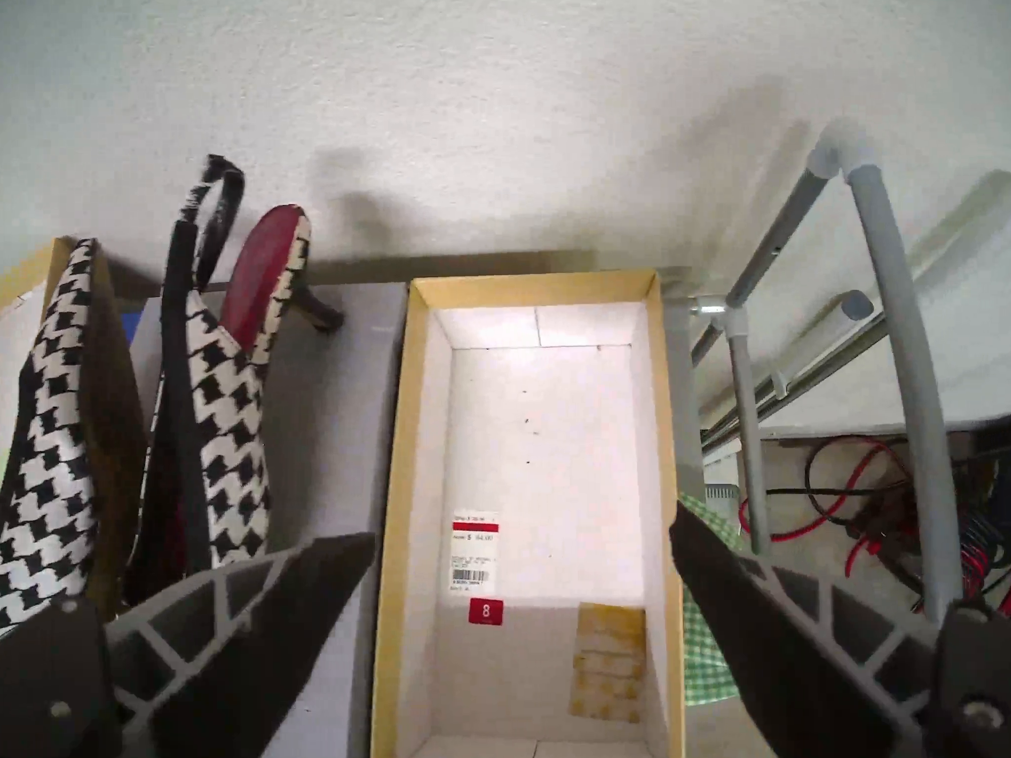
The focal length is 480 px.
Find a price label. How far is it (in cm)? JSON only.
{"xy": [475, 553], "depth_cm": 32.2}
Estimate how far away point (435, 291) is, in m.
0.283
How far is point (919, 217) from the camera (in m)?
0.288
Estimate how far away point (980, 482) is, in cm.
103.6
